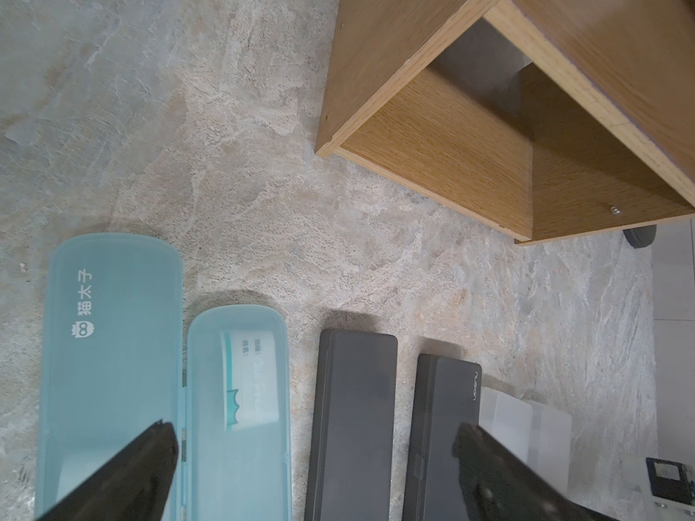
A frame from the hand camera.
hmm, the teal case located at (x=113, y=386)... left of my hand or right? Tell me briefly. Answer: For the teal case located at (x=113, y=386), it's left.
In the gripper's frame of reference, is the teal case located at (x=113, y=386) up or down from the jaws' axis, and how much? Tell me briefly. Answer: Move the gripper 5.8 centimetres down.
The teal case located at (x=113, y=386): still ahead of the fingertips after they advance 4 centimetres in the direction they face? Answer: yep
